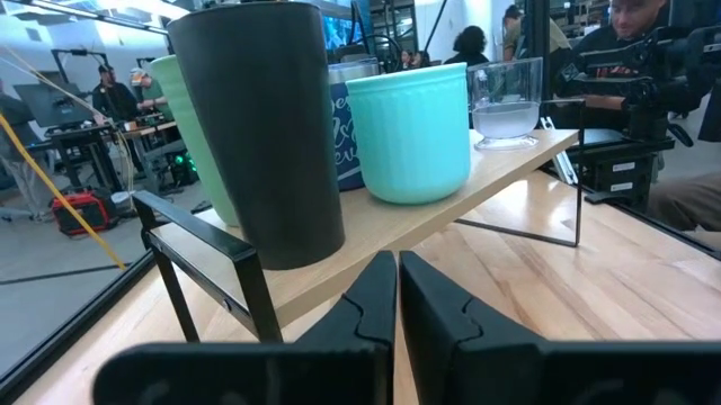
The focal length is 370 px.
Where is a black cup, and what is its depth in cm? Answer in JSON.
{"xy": [249, 46], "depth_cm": 15.7}
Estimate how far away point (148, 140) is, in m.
5.232
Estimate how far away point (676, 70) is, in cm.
70.2
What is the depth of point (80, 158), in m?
4.411
